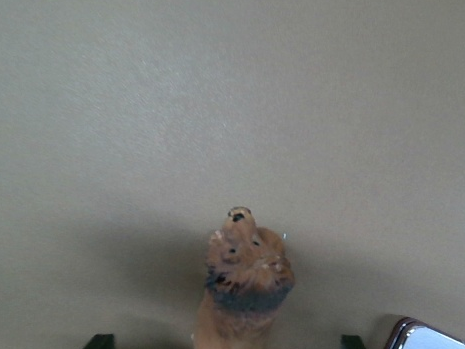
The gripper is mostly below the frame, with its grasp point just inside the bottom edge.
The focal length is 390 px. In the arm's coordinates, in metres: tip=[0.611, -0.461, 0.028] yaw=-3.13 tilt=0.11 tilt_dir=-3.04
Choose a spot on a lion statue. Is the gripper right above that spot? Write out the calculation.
Lion statue: at (235, 338)
Where the gripper would land: (228, 344)
Gap right in the image ≈ 0.002 m
Gap up in the image ≈ 0.011 m
Image right, in the arm's axes = (cos(yaw), sin(yaw)) = (cos(-3.13), sin(-3.13)) = (-1.000, -0.012)
Image up, in the arm's axes = (-sin(yaw), cos(yaw)) = (0.012, -1.000)
Move = gap right × image right + gap up × image up = 0.002 × (-1.000, -0.012) + 0.011 × (0.012, -1.000) = (-0.002, -0.011) m
New position = tip + move = (0.611, -0.461) + (-0.002, -0.011) = (0.609, -0.472) m
Distance to move = √((-0.002)² + (-0.011)²) = 0.011 m
Lined up (within 0.02 m)? 0.011 < 0.02, so yes
